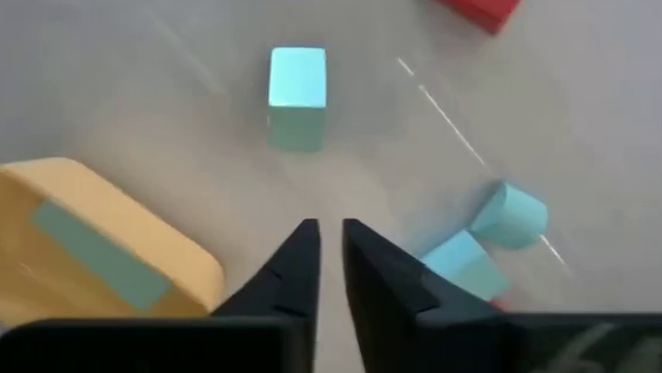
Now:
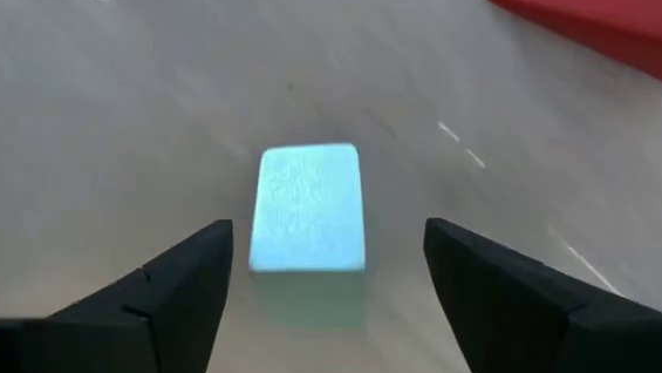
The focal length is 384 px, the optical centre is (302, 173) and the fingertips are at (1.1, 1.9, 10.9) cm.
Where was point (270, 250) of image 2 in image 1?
[278, 97]
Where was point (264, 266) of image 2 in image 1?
[275, 104]
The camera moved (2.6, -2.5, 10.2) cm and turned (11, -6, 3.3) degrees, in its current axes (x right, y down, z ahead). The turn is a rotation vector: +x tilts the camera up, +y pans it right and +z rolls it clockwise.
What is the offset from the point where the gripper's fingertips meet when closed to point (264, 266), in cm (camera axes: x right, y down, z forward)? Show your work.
Same point in image 1: (275, 104)
Lens distortion: small
With the camera's turn undone = (275, 104) rotated by (-11, 6, -3.3) degrees = (314, 179)
Shift in y = 179 - 266 = -87 px
Pixels from centre = 179 - 173 = 6 px
Depth = (focal length * move down - pixels from centre * move ahead) / shift = (384 * (-2.5) - 6 * 10.2) / (-87) = (-960 - 61.2) / (-87) = -1021.2 / (-87) = 11.7 cm
Right of the camera = (x - centre x) * depth / focal length = (264 - 302) * 11.7 / 384 = -1.2 cm
Down from the camera = (y - centre y) * depth / focal length = (266 - 173) * 11.7 / 384 = 2.8 cm
From the fingertips = (right, down, depth) - fingertips = (-1.2, 2.8, 11.7) - (1.1, 1.9, 10.9) = (-2.3, 0.9, 0.8) cm
Between the fingers? maybe
